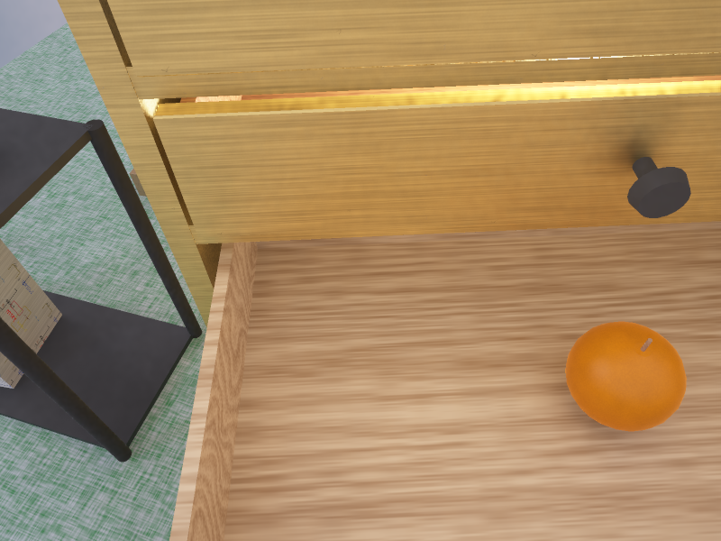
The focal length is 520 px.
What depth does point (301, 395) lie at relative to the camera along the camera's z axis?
0.35 metres

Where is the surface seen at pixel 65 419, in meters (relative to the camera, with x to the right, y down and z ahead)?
(-0.322, 0.163, 0.566)

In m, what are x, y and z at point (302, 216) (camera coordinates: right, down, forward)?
(-0.033, -0.030, 0.292)

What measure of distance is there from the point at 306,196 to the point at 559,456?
218 mm

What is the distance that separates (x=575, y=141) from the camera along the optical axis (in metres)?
0.26

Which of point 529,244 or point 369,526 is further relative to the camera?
point 529,244

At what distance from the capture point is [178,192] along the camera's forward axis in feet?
0.97

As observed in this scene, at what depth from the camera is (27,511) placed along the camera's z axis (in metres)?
0.51

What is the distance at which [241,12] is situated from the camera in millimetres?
204

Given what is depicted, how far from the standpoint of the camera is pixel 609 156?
267 mm

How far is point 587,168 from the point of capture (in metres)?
0.27

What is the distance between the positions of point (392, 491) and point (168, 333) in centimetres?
41.9

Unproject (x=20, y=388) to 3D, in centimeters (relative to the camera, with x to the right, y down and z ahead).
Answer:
(-38.8, 13.4, 59.1)

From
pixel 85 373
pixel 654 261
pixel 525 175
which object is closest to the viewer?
pixel 525 175

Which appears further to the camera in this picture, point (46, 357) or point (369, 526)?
point (46, 357)

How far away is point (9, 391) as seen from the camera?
0.59m

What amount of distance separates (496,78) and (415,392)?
0.658ft

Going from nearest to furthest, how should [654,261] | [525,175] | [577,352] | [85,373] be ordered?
[525,175]
[577,352]
[654,261]
[85,373]

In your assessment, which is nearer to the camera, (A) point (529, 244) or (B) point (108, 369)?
(A) point (529, 244)

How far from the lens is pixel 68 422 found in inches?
22.19

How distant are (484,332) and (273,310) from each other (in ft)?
0.51

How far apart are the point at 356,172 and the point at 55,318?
0.54 m

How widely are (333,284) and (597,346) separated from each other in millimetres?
193
